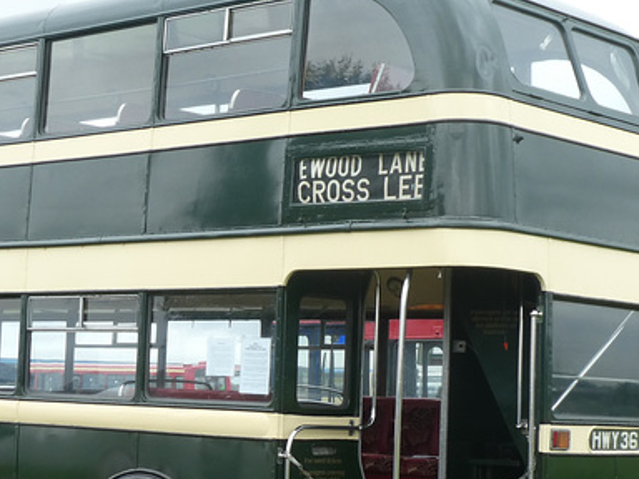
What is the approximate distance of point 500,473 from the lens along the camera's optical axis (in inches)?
399

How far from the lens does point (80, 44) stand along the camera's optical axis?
10.6m

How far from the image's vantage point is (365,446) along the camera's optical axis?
34.4ft

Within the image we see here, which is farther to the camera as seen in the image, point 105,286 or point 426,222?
point 105,286

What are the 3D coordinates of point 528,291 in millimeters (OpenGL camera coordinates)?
(1227, -311, -9261)

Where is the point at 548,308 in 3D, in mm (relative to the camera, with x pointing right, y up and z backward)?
(1287, -392, -8870)

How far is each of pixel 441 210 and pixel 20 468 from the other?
147 inches

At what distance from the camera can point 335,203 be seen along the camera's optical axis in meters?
8.88

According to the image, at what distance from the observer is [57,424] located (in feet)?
33.5

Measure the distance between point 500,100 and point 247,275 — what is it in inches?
71.2

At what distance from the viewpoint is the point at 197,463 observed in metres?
9.31

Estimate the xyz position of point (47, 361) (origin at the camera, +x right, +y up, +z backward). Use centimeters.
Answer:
(-185, -83, -1043)

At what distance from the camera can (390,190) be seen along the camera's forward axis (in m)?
8.66

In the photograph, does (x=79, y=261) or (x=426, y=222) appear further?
(x=79, y=261)

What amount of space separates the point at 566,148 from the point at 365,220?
4.26 feet

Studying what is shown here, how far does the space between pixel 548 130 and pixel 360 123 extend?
1080mm

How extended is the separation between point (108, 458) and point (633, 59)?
14.0ft

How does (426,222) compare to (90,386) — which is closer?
(426,222)

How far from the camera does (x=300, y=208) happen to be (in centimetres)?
905

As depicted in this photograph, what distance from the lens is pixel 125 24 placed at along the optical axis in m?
10.3

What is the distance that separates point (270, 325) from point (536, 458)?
172 cm
